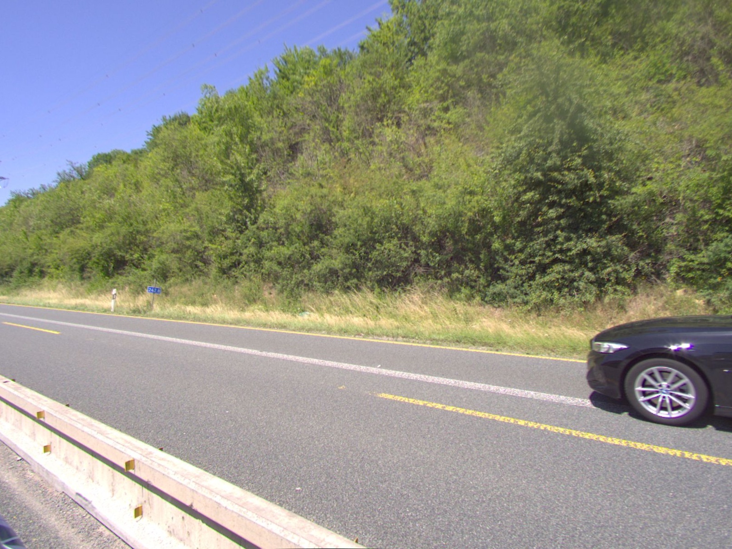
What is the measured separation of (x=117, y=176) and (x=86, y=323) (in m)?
34.3

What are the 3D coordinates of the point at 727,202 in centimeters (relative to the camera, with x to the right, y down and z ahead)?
(758, -147, 1016)

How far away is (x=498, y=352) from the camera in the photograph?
8500 mm

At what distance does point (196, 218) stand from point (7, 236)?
112 ft

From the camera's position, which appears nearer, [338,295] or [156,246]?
[338,295]

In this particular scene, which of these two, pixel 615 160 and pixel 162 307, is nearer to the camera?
pixel 615 160

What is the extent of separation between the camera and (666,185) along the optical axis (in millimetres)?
10150

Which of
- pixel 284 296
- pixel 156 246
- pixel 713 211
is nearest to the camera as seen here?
pixel 713 211

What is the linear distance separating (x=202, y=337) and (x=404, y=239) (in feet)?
23.0

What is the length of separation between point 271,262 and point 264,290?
1.19 meters

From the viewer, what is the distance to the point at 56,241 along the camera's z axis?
34.7 m

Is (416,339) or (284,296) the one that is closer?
(416,339)

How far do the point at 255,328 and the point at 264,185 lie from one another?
9806 mm

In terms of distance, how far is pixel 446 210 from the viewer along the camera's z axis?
13.3 metres

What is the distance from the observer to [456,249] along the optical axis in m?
14.8

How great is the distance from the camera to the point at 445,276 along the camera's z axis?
1411 centimetres

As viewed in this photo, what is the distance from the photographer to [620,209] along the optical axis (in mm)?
11214

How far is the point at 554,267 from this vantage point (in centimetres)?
1178

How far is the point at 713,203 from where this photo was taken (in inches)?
446

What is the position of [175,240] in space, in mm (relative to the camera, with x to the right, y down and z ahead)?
(-9893, -1696, 23084)

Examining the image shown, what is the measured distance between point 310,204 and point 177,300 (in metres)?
8.37

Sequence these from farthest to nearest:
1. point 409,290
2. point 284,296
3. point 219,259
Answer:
point 219,259 → point 284,296 → point 409,290

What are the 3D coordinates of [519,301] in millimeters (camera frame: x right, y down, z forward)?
(3905, 663, 11944)
